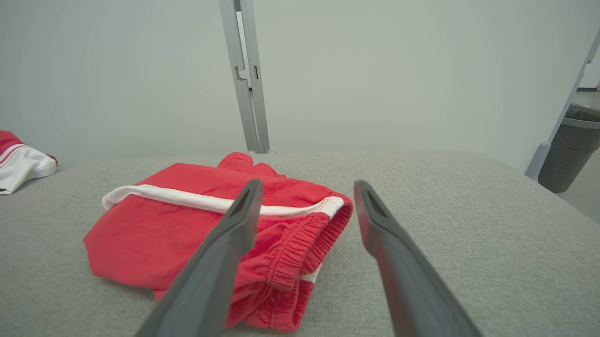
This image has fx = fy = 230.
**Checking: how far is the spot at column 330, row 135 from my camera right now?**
About 0.743 m

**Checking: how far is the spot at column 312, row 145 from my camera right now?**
About 0.762 m

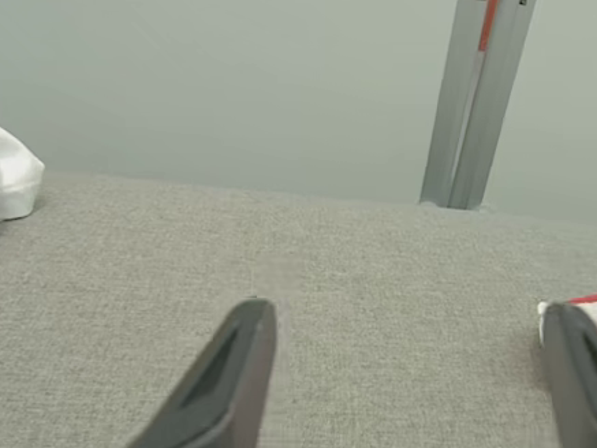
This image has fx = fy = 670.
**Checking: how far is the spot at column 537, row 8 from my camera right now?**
About 0.671 m

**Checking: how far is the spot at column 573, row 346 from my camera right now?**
About 0.089 m

